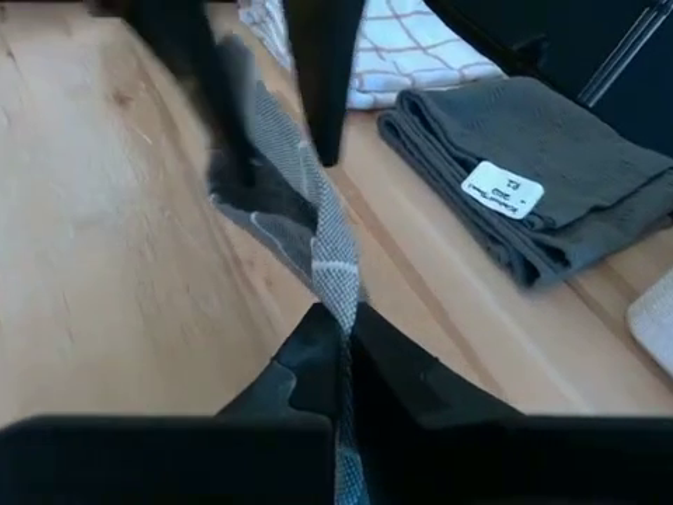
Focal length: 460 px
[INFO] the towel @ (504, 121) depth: 41.4 cm
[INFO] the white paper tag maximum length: 5.1 cm
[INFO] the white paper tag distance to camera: 33.0 cm
